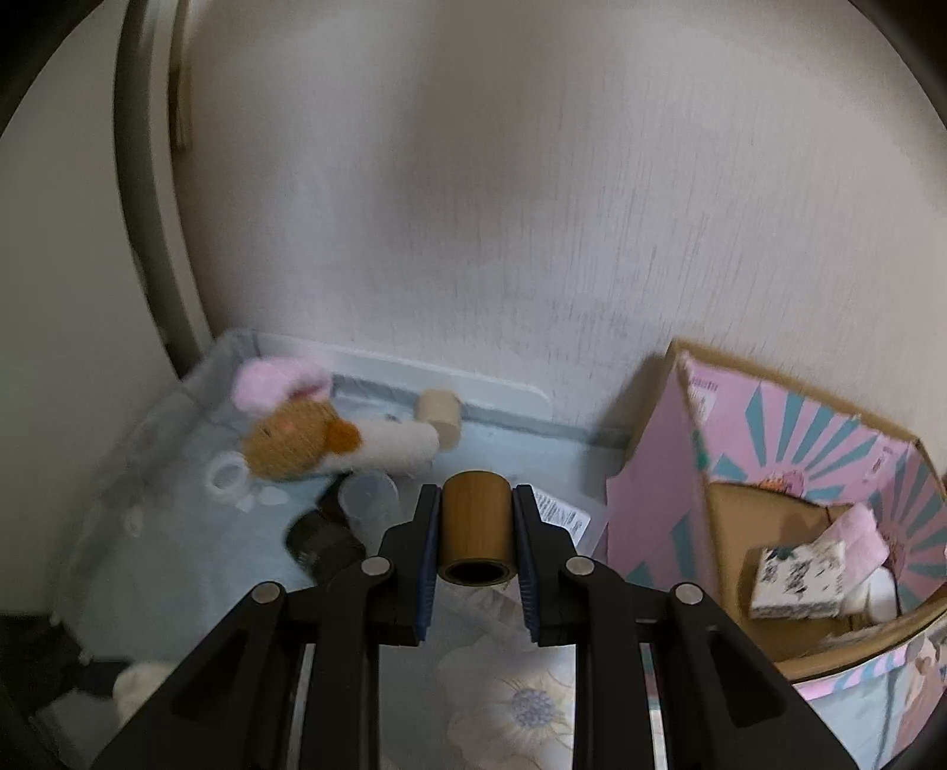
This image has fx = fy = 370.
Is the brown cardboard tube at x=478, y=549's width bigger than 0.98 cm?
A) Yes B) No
A) Yes
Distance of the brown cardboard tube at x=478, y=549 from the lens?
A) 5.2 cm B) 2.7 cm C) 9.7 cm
C) 9.7 cm
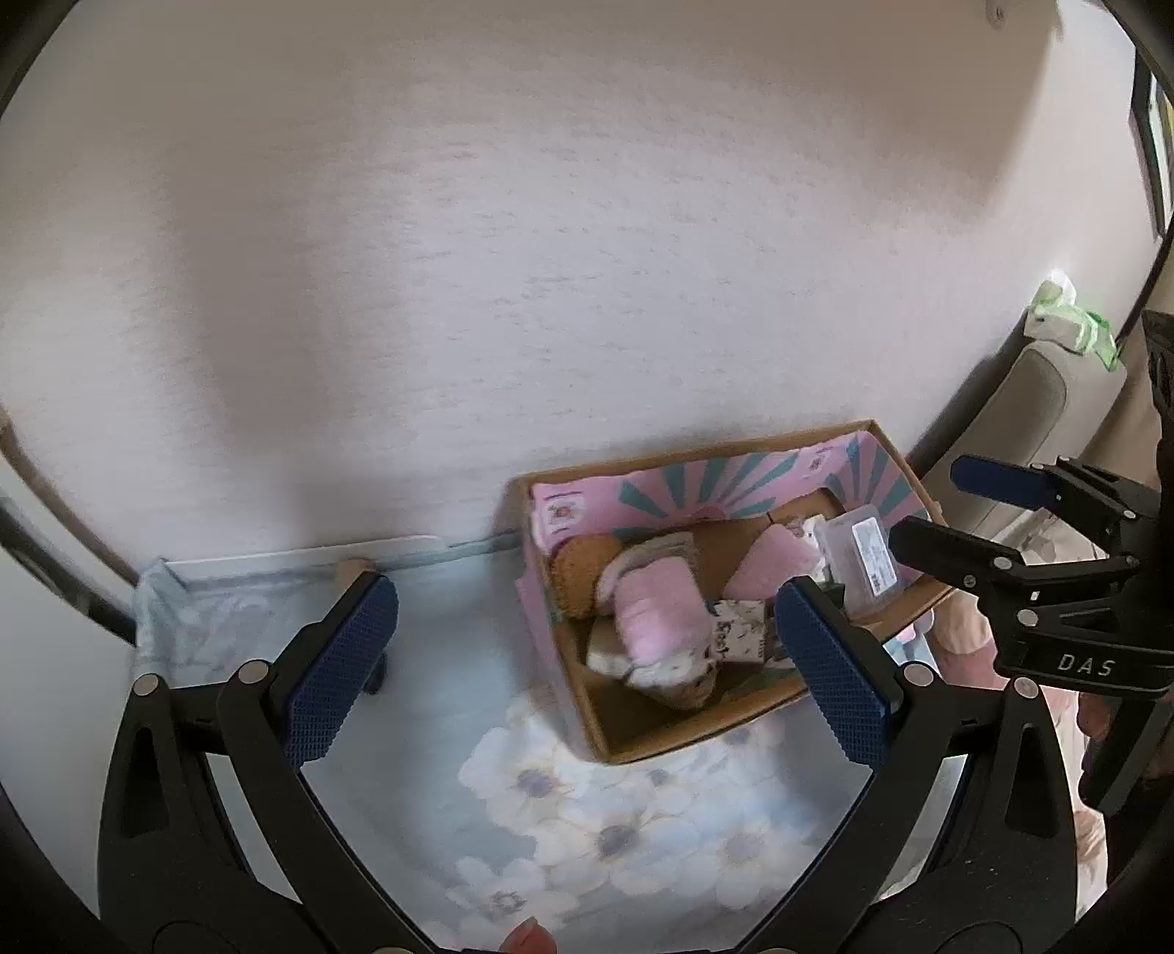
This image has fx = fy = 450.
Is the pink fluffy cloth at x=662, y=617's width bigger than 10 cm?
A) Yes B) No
B) No
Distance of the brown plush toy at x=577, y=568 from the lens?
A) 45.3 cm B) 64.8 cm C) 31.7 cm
C) 31.7 cm
